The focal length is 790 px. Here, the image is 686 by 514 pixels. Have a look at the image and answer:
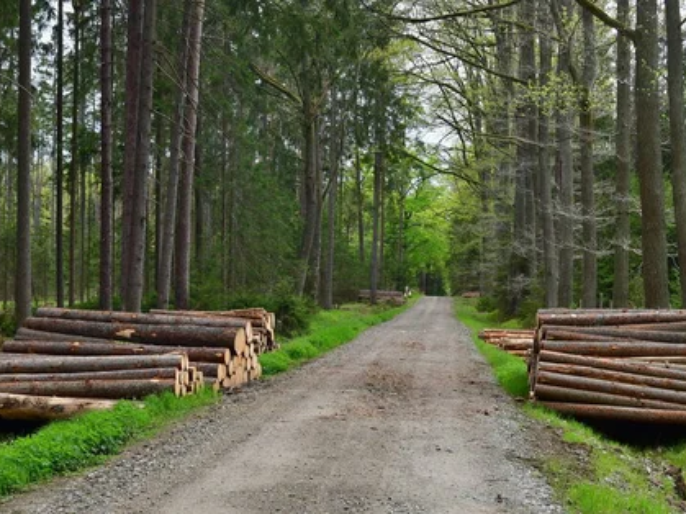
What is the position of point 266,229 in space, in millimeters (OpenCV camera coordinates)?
(-3254, -1141, 33203)

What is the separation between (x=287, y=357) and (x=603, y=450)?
9018 millimetres

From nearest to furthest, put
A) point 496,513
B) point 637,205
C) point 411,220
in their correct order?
point 496,513 → point 637,205 → point 411,220

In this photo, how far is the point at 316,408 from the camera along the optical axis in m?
10.9

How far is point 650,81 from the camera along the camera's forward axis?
48.1ft

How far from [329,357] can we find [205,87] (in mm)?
10441

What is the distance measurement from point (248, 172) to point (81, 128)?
897cm

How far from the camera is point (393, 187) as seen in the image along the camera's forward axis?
45444 millimetres

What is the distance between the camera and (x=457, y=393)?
1297 cm

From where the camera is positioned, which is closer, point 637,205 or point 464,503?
point 464,503

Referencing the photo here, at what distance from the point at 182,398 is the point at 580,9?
673 inches

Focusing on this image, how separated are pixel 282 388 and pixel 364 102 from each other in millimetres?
25243

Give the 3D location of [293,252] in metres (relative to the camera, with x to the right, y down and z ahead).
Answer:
(-2.23, -0.19, 35.67)

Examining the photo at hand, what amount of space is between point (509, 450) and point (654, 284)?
714 centimetres

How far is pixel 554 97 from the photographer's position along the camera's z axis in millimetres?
17387

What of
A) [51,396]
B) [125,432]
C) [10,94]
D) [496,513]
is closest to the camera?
[496,513]

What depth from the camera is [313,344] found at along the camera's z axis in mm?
20502

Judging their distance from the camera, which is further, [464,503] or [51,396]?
[51,396]

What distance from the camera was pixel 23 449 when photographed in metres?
7.82

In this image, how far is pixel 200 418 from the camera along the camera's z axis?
34.4 feet

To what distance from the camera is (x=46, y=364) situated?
11.9 metres

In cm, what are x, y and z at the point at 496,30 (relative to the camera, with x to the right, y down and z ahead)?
(501, -739, 2584)

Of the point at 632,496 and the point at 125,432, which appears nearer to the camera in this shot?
the point at 632,496
